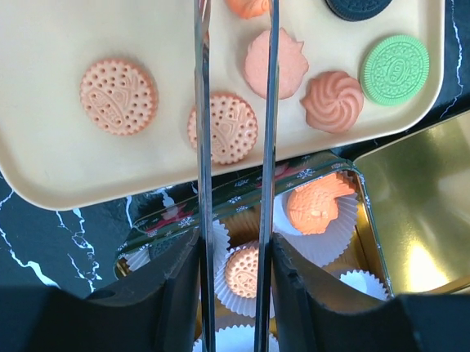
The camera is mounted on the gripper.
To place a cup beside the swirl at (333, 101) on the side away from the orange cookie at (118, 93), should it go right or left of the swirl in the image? Right
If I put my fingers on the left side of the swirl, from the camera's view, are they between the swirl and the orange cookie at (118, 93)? Yes
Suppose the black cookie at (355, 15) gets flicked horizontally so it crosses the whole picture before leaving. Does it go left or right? Left
